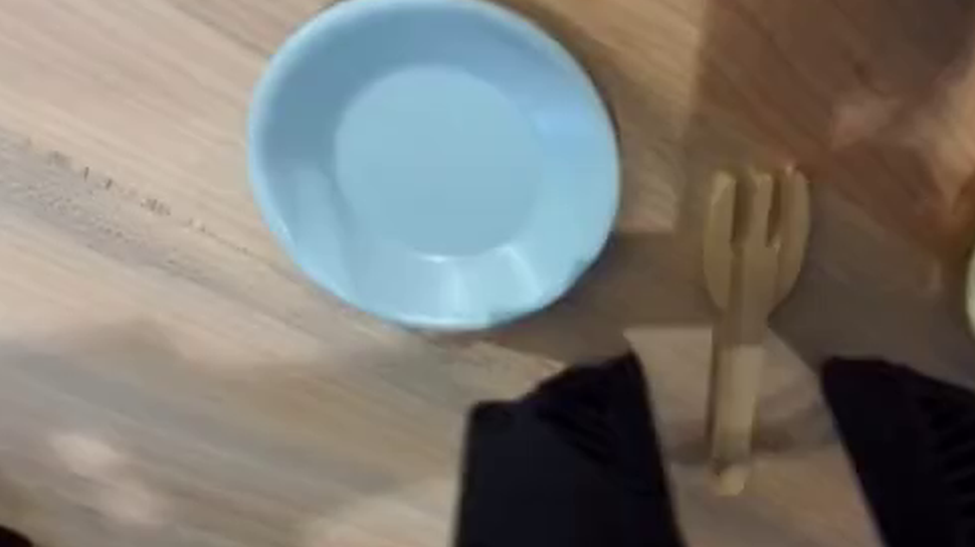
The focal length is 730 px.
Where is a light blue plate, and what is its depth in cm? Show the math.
Position in the image: (435, 155)
Edges: (250, 158), (618, 158)
Apparent size = 618 - 250 = 368 px
Real size ≈ 7.7 cm
Distance from the camera = focal length × real size / apparent size = 730 × 7.7 / 368 = 15.3 cm
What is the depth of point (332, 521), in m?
0.247
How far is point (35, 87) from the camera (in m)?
0.154
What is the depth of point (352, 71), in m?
0.148
